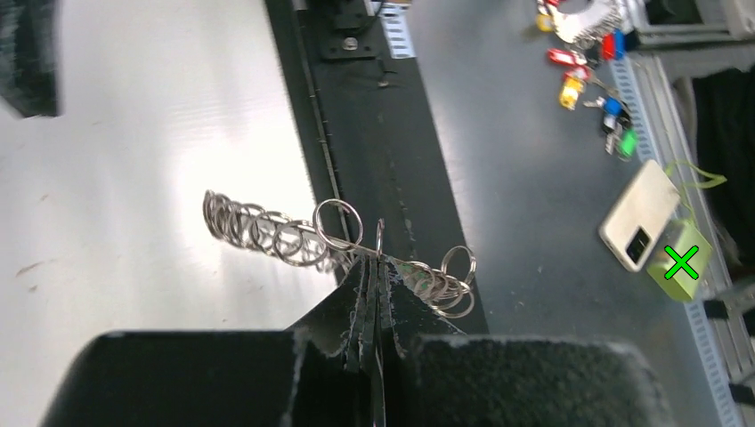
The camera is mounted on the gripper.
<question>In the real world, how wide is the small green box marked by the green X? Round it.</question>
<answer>3 in</answer>
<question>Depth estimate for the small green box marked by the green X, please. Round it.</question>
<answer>21 in</answer>
